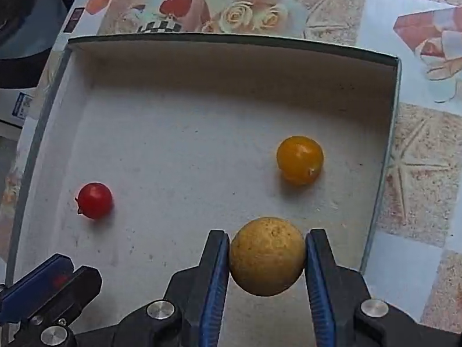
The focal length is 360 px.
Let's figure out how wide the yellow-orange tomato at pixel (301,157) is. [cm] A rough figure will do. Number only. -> 2
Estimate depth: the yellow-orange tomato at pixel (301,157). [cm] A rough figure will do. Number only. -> 16
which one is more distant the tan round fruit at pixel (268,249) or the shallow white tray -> shallow white tray
